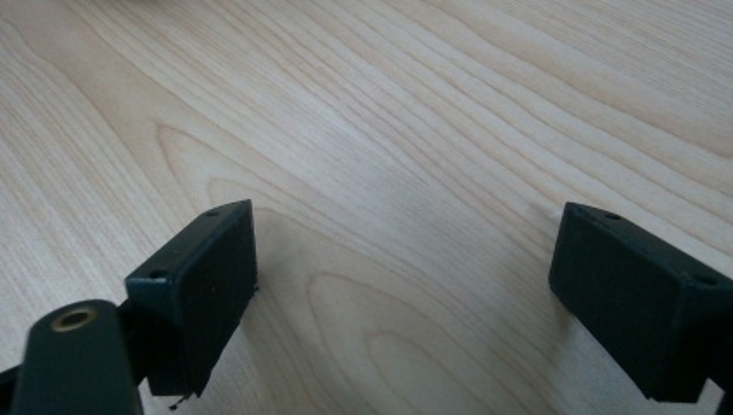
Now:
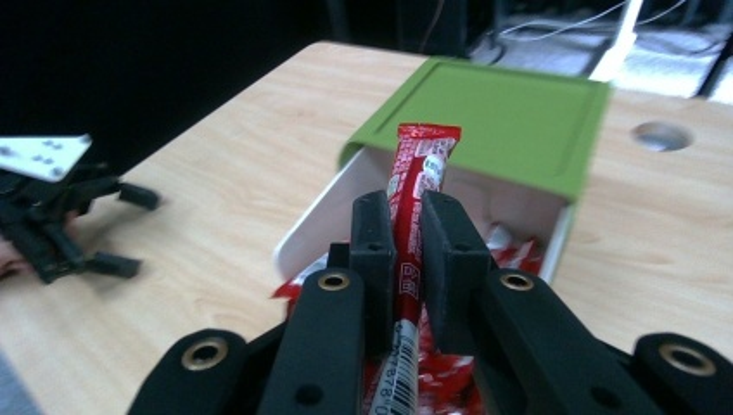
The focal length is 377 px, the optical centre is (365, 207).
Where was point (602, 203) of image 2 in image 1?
out of view
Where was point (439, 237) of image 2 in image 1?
on the gripper
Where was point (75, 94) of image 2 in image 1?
out of view
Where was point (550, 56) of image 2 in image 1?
out of view
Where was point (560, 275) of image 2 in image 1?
out of view
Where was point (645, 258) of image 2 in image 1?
out of view
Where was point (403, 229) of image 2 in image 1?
moved
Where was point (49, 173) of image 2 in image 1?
out of view
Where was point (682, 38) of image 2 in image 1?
out of view
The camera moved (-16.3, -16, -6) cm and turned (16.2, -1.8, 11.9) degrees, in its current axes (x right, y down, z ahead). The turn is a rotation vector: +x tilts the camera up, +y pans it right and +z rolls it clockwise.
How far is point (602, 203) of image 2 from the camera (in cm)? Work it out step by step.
Same point in image 1: out of view, so can't triangulate
Depth ≈ 34.0 cm
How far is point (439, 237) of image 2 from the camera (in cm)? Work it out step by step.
Same point in image 1: it moves with the camera, so can't triangulate
Depth ≈ 8.0 cm
